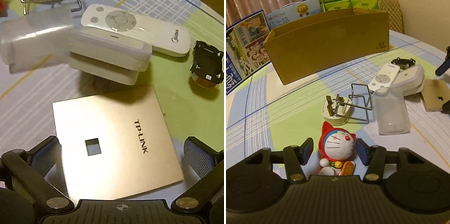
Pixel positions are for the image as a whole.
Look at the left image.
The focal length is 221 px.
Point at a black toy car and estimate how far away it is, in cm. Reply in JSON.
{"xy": [206, 64], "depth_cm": 19.4}
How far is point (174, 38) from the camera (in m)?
0.214
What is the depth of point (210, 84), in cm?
18.4
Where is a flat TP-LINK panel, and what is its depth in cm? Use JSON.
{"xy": [116, 144], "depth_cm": 16.1}
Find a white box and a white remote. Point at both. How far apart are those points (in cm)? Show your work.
White box: at (111, 56), depth ≈ 14.9 cm
White remote: at (137, 27), depth ≈ 21.5 cm
Difference across the image ≈ 4.5 cm
Depth difference = 21.5 - 14.9 = 6.6 cm
Total distance = √(difference across the image² + depth difference²) = √(4.5² + 6.6²) = 8.0 cm
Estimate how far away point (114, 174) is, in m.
0.150
